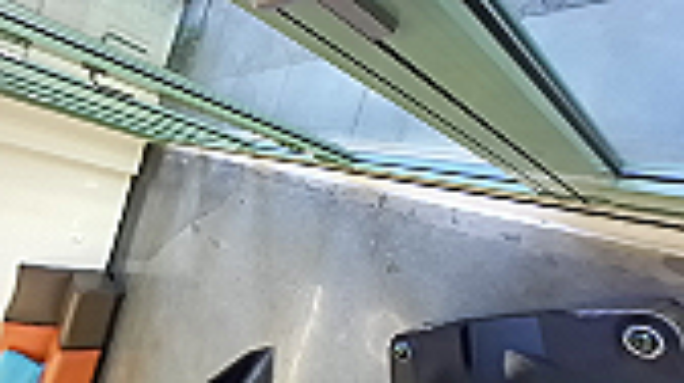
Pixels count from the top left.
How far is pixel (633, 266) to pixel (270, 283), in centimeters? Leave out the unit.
158.3

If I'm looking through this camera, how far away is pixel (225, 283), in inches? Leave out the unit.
92.1

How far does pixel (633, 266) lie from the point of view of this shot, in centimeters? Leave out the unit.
91.5

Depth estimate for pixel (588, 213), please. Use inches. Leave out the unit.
39.7

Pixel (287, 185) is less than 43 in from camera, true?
no

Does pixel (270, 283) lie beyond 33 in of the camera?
yes

